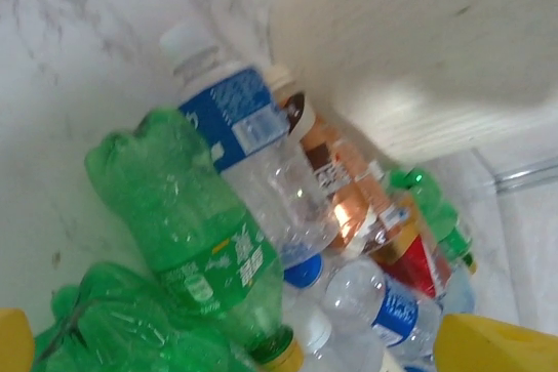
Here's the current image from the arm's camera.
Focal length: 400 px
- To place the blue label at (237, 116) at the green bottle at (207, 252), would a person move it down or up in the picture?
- Down
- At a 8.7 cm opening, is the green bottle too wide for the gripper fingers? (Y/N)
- N
